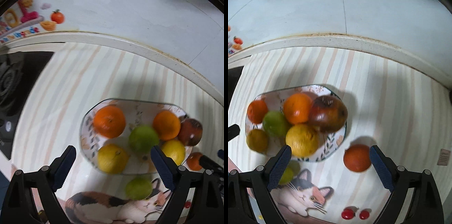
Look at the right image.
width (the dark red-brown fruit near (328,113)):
5.9 cm
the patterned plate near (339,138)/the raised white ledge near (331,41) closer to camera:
the patterned plate
